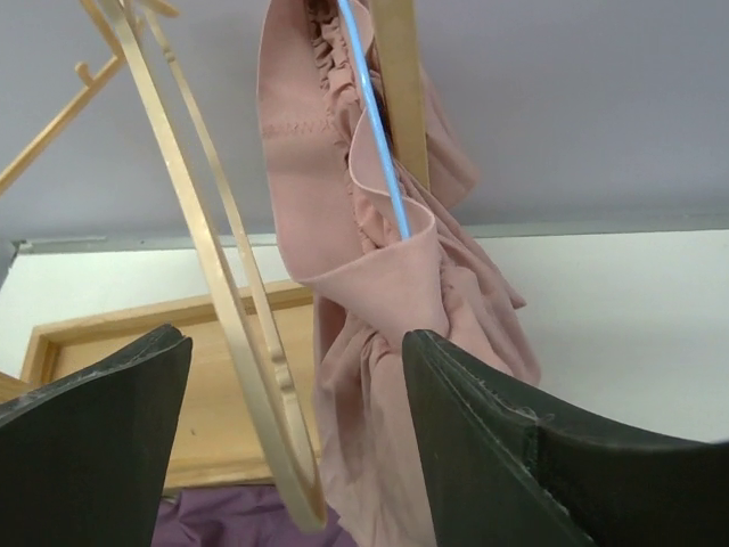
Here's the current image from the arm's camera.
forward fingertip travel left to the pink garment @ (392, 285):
0.026 m.
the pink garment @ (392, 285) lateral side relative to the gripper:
Right.
